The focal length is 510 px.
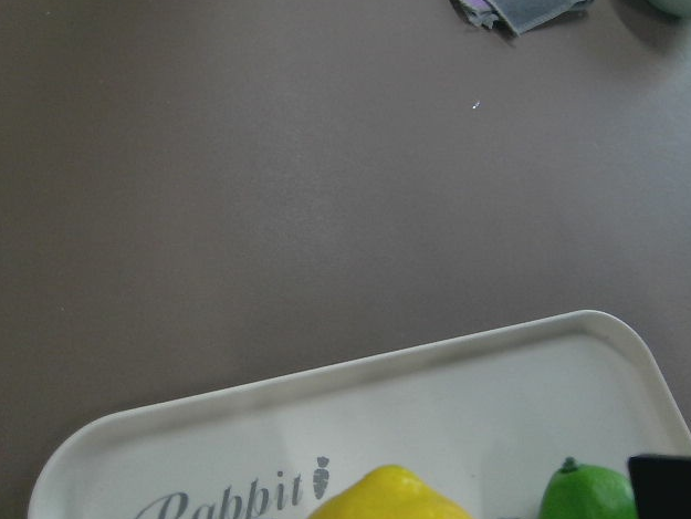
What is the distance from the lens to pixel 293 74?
1.082 feet

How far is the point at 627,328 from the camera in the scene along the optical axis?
290 millimetres

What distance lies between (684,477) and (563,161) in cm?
24.0

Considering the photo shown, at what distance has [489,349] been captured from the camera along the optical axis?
10.89 inches

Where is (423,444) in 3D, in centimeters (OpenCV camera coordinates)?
(3.8, 8.9, 24.7)

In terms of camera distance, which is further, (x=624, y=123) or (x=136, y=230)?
(x=624, y=123)

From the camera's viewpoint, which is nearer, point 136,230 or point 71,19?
point 136,230

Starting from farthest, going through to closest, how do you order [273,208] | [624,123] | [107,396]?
[624,123]
[273,208]
[107,396]

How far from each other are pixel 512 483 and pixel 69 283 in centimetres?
23.2

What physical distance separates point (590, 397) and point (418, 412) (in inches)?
3.99

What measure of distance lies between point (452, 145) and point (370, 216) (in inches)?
3.30

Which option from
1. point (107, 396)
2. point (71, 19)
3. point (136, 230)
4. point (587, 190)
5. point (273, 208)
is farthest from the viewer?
point (587, 190)

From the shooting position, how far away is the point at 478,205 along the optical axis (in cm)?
32.0

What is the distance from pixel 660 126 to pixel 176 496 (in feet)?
1.363

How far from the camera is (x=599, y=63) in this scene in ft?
1.352

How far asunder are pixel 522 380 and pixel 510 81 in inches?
8.74

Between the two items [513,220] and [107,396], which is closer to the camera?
[107,396]

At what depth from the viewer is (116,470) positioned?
21.2cm

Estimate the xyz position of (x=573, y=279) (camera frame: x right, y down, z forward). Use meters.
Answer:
(0.139, 0.012, 0.313)

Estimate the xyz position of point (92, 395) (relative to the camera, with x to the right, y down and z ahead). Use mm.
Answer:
(-110, 59, 224)

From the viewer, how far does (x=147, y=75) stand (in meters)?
0.303

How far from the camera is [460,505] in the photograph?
239 mm

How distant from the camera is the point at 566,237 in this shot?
1.070ft
